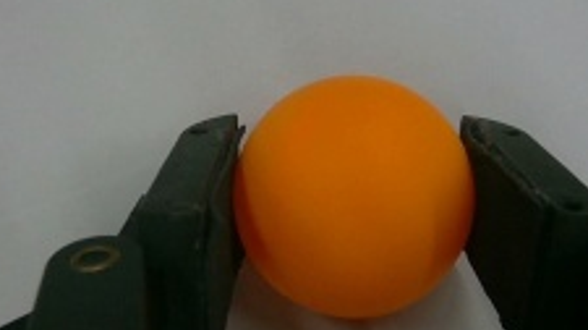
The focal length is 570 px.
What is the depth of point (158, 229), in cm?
6.5
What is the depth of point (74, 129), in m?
0.114
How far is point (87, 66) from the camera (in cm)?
12.0
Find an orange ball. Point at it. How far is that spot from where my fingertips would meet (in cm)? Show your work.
Where the fingertips would meet: at (346, 171), depth ≈ 11.2 cm
Orange ball: at (354, 174), depth ≈ 6.8 cm
Forward = object depth - fingertip depth = 6.8 - 11.2 = -4.4 cm
Right of the fingertips ≈ -0.3 cm
Down from the fingertips ≈ -0.3 cm
Straight-line distance = sqrt(forward^2 + right^2 + down^2) = sqrt((-4.4)^2 + (-0.3)^2 + (-0.3)^2) = 4.4 cm
